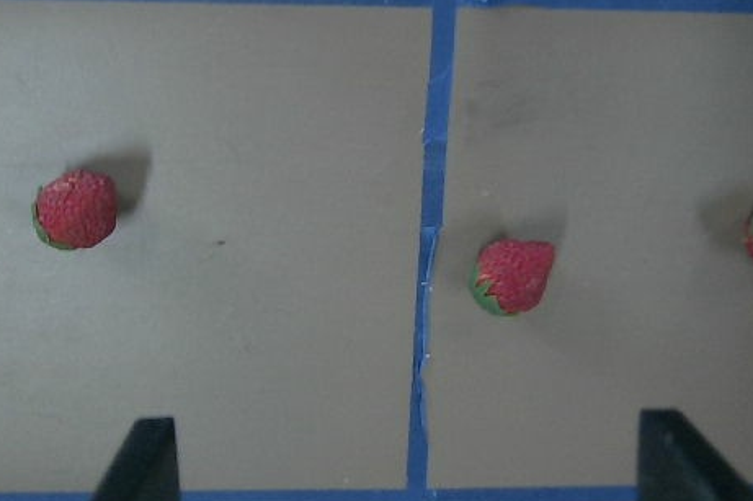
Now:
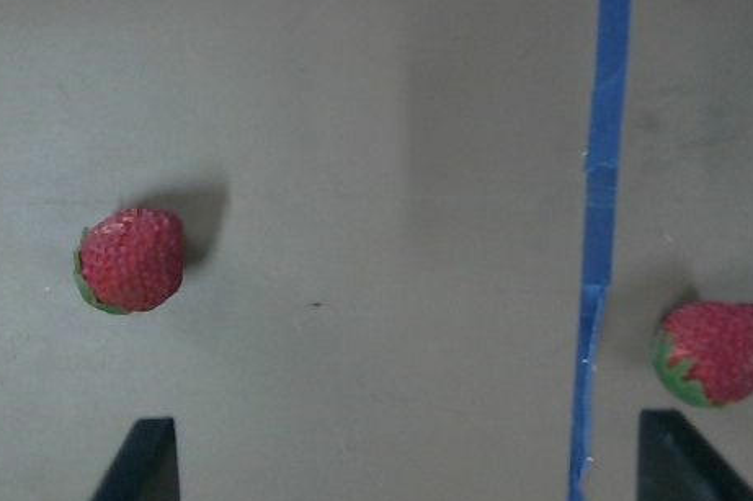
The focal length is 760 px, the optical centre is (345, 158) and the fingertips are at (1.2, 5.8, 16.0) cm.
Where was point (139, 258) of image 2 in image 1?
[82, 209]
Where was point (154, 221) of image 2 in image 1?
[92, 181]
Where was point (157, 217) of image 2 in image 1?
[95, 179]
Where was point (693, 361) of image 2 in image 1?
[491, 282]
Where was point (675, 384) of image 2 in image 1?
[480, 299]
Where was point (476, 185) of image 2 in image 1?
[341, 154]
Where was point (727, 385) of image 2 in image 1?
[514, 300]
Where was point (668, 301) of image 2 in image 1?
[485, 239]
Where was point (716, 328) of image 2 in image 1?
[508, 259]
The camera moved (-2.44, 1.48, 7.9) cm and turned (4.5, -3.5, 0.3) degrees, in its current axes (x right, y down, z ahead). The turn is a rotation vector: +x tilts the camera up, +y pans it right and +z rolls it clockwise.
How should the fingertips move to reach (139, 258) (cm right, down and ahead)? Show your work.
Match in image 1: (82, 209)
Lens distortion: small
Without the rotation = (82, 209) rotated by (-4.5, 3.5, -0.3) degrees = (131, 269)
Disparity in y = 269 - 258 = 11 px
Pixels from centre = 269 - 158 = 111 px
Depth = (focal length · move down - pixels from centre · move ahead) / disparity = (760 · 1.48 - 111 · 7.9) / 11 = (1124.8 - 876.9) / 11 = 247.9 / 11 = 22.5 cm
Right of the camera = (x - centre x) · depth / focal length = (139 - 345) · 22.5 / 760 = -6.1 cm
Down from the camera = (y - centre y) · depth / focal length = (258 - 158) · 22.5 / 760 = 3.0 cm
Offset = (right, down, depth) - fingertips = (-6.1, 3.0, 22.5) - (1.2, 5.8, 16.0) = (-7.3, -2.8, 6.5) cm
Between the fingers? no
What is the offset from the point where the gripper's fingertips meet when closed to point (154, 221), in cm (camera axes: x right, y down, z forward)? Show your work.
Match in image 1: (92, 181)
Lens distortion: small
Without the rotation = (92, 181) rotated by (-4.5, 3.5, -0.3) degrees = (142, 241)
Disparity in y = 241 - 221 = 20 px
Pixels from centre = 241 - 158 = 83 px
Depth = (focal length · move down - pixels from centre · move ahead) / disparity = (760 · 1.48 - 83 · 7.9) / 20 = (1124.8 - 655.7) / 20 = 469.1 / 20 = 23.5 cm
Right of the camera = (x - centre x) · depth / focal length = (154 - 345) · 23.5 / 760 = -5.9 cm
Down from the camera = (y - centre y) · depth / focal length = (221 - 158) · 23.5 / 760 = 1.9 cm
Offset = (right, down, depth) - fingertips = (-5.9, 1.9, 23.5) - (1.2, 5.8, 16.0) = (-7.1, -3.9, 7.5) cm
Between the fingers? no
